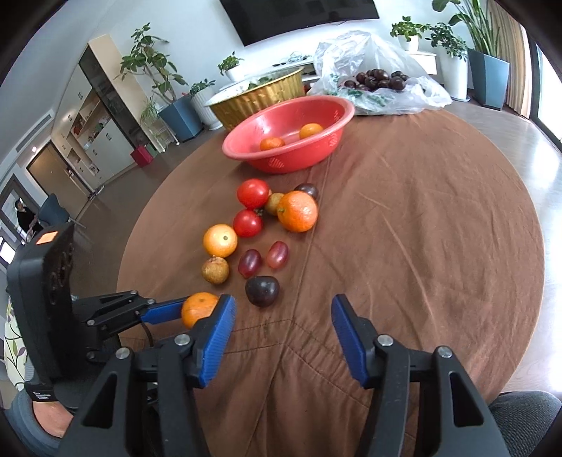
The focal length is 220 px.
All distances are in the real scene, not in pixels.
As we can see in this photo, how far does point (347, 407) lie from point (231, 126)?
19.90 inches

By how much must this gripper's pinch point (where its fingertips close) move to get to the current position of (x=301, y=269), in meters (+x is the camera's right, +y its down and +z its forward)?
(0.016, -0.014, 0.059)

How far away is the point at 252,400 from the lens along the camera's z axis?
0.13 meters

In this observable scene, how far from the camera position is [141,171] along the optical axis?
245.8cm

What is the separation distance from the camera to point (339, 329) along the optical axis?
10.0cm

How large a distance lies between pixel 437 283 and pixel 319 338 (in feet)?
0.34

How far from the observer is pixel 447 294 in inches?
5.01

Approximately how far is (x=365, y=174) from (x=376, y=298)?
0.15 m

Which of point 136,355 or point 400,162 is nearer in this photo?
point 136,355

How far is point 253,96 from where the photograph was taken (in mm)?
331

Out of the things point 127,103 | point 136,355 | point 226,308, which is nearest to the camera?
point 136,355

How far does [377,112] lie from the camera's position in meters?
0.28

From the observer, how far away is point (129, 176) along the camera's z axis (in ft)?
8.73

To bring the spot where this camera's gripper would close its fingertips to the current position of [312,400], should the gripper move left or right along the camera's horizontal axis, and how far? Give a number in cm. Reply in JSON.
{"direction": "right", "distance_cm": 2.0}

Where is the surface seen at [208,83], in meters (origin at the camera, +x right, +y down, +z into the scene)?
(-0.797, -1.742, 1.756)

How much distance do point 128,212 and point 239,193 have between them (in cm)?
223.0

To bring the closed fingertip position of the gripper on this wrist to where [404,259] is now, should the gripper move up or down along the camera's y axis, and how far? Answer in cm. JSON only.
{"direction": "up", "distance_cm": 2.4}

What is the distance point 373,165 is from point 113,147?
4.10m

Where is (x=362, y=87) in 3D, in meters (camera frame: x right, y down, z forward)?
(0.156, -0.304, 0.315)

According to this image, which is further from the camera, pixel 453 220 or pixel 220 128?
pixel 220 128

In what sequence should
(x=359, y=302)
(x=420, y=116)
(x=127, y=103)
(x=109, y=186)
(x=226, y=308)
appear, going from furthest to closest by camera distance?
1. (x=109, y=186)
2. (x=127, y=103)
3. (x=420, y=116)
4. (x=359, y=302)
5. (x=226, y=308)

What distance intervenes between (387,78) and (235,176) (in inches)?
13.84

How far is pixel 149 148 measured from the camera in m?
2.47

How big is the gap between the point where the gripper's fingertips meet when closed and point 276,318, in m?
0.05

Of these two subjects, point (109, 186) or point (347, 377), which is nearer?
point (347, 377)

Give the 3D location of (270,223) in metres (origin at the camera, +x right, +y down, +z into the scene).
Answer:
(-0.012, -0.022, 0.236)

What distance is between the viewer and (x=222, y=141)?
0.46 metres
